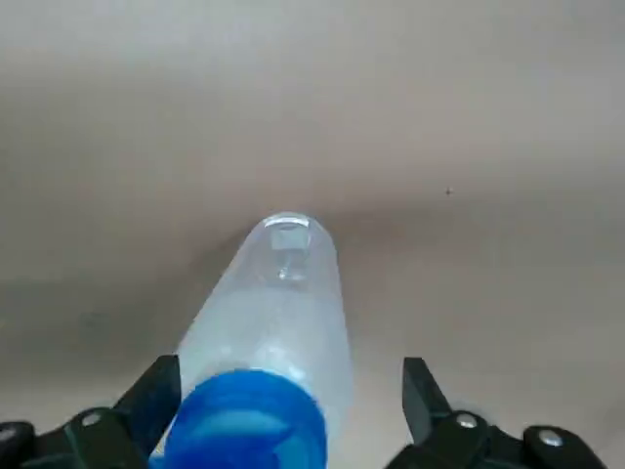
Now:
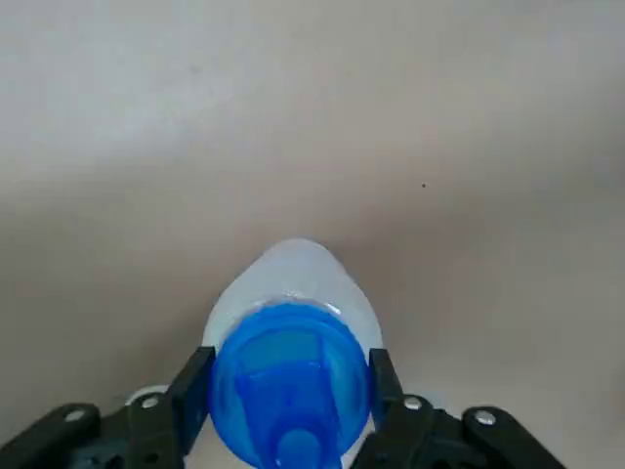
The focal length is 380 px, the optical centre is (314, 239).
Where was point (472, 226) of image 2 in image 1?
[484, 245]
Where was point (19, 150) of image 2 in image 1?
[22, 42]
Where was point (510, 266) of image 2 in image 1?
[508, 293]
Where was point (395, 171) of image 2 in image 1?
[424, 170]
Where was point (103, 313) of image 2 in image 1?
[87, 238]
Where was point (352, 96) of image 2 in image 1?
[401, 76]
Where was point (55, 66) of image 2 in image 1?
out of view
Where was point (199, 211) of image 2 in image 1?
[208, 159]
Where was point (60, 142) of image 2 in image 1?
[70, 44]
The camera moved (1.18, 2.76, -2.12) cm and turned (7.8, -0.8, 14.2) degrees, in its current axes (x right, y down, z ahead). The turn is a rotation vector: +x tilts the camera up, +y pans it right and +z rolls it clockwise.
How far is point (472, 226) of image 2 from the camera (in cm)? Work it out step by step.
In image 1: (484, 245)
Lens distortion: small
With the camera's turn undone = (484, 245) rotated by (-7.8, 0.8, -14.2) degrees = (494, 254)
Parallax in y = 254 − 226 = 28 px
Pixels from centre = 254 − 239 = 15 px
Depth = (focal length × move down − pixels from centre × move ahead) ÷ parallax = (380 × 2.76 − 15 × (-2.12)) ÷ 28 = (1048.8 − (-31.8)) ÷ 28 = 1080.6 ÷ 28 = 38.6 cm
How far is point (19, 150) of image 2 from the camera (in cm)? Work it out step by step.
In image 1: (22, 42)
Lens distortion: small
With the camera's turn undone = (22, 42) rotated by (-7.8, 0.8, -14.2) degrees = (12, 176)
Parallax in y = 176 − 150 = 26 px
Pixels from centre = 176 − 239 = -63 px
Depth = (focal length × move down − pixels from centre × move ahead) ÷ parallax = (380 × 2.76 − (-63) × (-2.12)) ÷ 26 = (1048.8 − 133.56) ÷ 26 = 915.24 ÷ 26 = 35.2 cm
